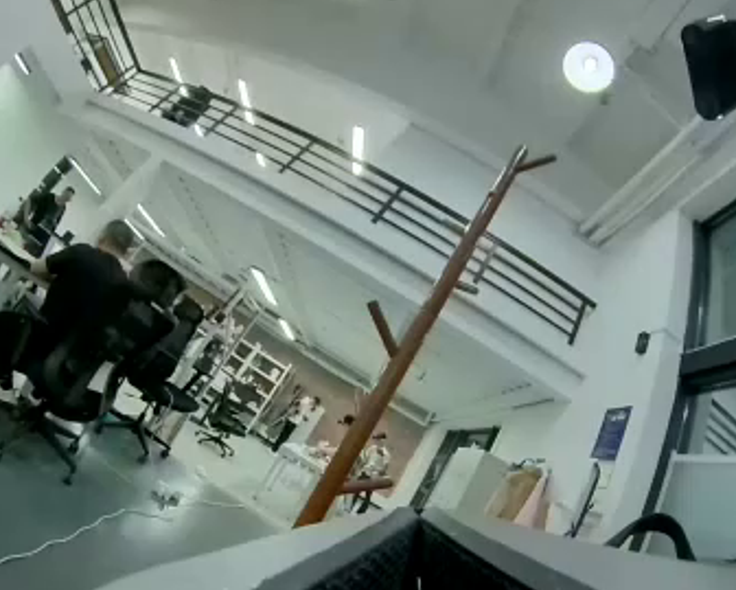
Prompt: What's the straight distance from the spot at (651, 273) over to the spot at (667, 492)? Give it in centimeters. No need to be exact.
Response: 223 cm

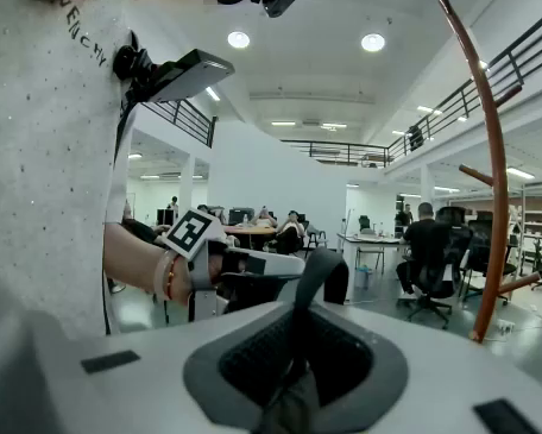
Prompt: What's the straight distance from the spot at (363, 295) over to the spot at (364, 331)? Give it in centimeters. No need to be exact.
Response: 269 cm

